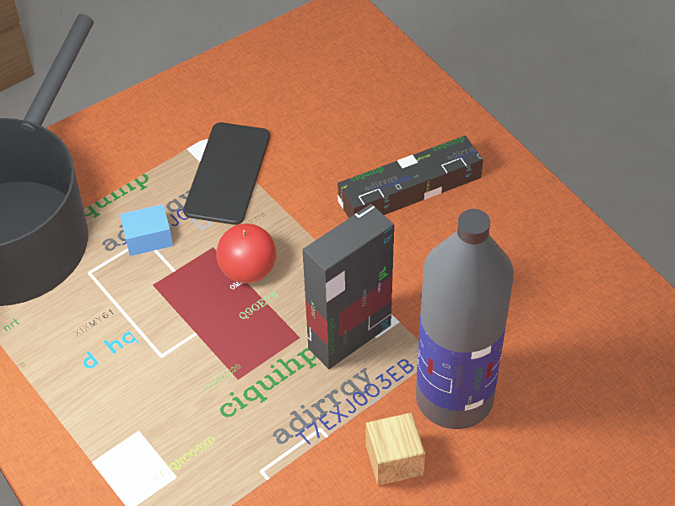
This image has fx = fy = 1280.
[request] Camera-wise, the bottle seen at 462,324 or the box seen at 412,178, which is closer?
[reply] the bottle
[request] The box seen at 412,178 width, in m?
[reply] 0.06 m
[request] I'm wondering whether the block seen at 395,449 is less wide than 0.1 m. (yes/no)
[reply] yes
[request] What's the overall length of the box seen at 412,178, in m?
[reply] 0.19 m
